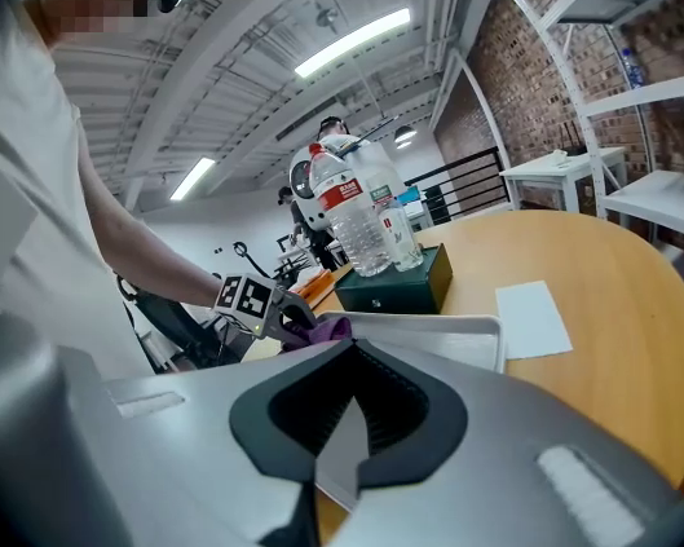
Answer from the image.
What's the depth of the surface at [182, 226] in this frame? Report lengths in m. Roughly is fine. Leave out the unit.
3.31

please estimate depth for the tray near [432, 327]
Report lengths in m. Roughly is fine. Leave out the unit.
0.28

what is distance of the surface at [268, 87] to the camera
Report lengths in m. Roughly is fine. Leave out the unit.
1.85

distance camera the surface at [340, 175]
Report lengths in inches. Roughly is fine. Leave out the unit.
15

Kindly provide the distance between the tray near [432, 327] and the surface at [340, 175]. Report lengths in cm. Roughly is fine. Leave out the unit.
33

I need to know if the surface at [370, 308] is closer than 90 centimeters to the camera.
Yes.

